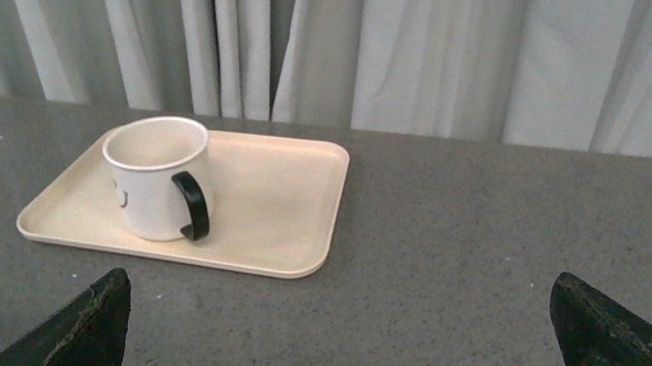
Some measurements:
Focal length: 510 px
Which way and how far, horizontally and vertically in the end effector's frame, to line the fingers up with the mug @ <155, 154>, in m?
In the end effector's frame, pointing the fingers straight at the mug @ <155, 154> calls for a shift of 0.152 metres left and 0.167 metres down.

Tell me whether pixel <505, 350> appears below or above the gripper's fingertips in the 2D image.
Pixel <505, 350> appears below the gripper's fingertips in the 2D image.

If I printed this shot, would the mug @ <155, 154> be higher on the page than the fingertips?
Yes.

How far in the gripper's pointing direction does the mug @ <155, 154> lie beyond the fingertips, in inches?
Close to 14.5 inches.

